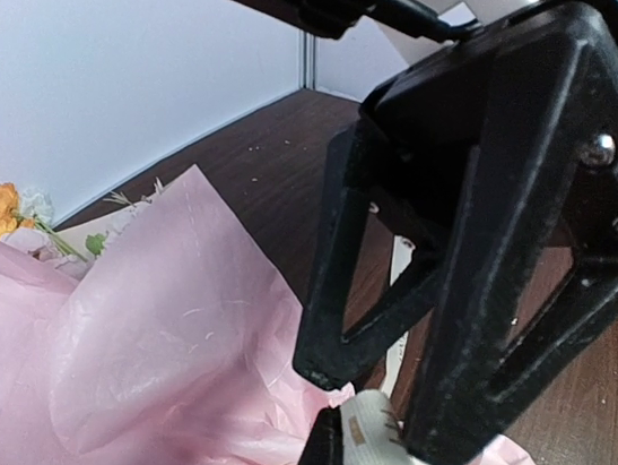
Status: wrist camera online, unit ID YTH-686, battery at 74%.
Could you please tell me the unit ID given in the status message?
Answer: The unit ID is YTH-686.
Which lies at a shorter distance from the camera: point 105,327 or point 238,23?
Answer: point 105,327
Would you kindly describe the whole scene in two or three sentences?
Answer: A black gripper reaches in from the upper right over a dark brown wood-grain surface, with a white object with brown markings near its tips. Crinkled pale pink wrapping fills the lower left, with some flowers behind it. Pale panels stand at the back.
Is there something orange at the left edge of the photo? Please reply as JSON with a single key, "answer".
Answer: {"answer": "yes"}
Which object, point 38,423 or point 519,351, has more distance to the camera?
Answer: point 38,423
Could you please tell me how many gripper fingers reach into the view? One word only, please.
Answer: Two
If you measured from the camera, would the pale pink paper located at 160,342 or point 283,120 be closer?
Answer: pale pink paper located at 160,342
